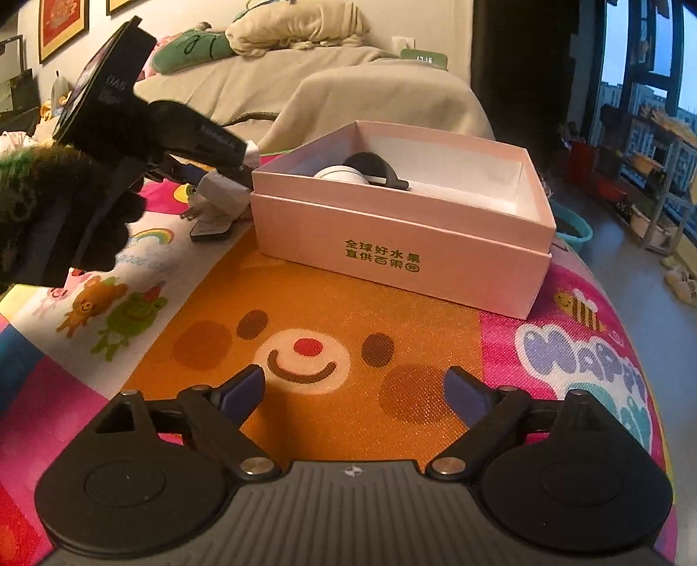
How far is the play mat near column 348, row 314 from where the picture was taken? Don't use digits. One hundred ninety-eight millimetres
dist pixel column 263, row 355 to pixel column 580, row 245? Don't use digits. One thousand three hundred fifty-seven millimetres
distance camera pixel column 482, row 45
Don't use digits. Five hundred thirty-six millimetres
